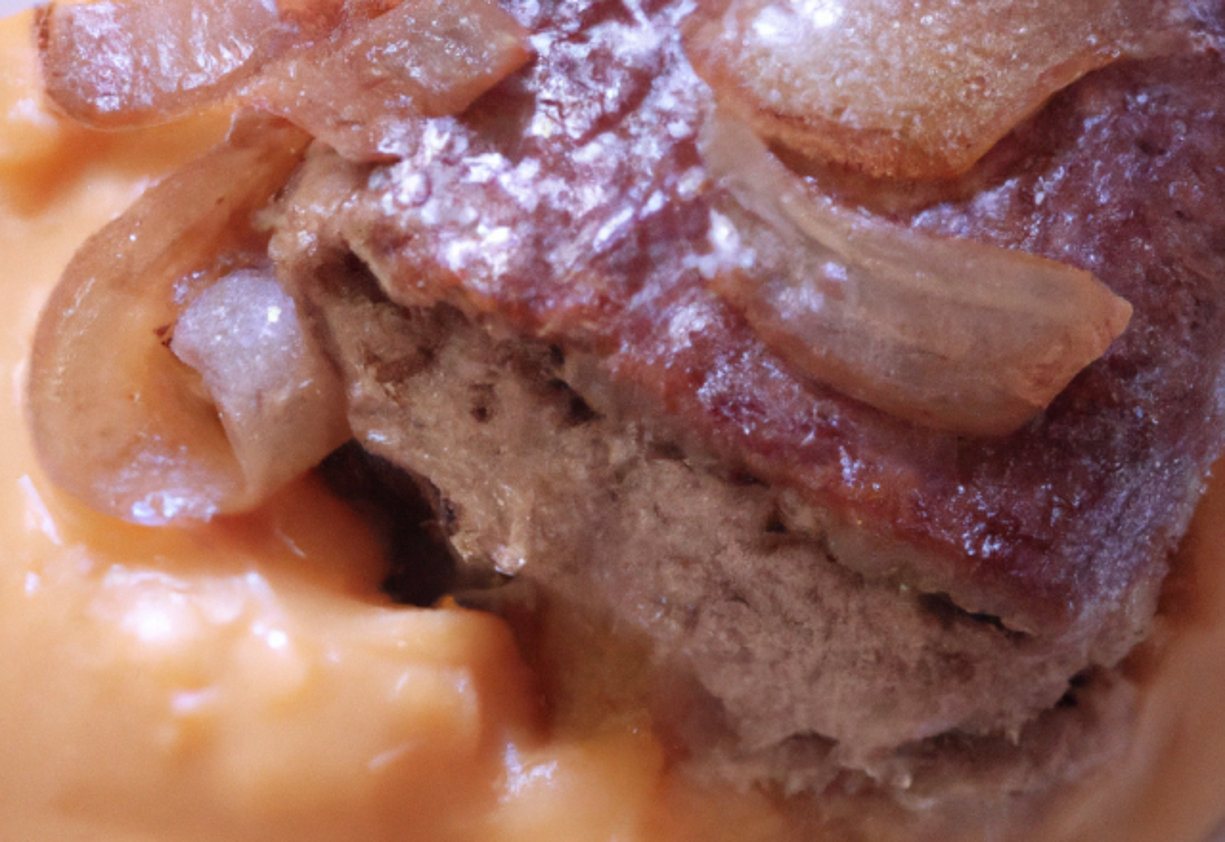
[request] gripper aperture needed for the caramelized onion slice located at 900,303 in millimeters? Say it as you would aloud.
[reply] Ten millimetres
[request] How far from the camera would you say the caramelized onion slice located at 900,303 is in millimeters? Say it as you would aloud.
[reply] Eighty-four millimetres
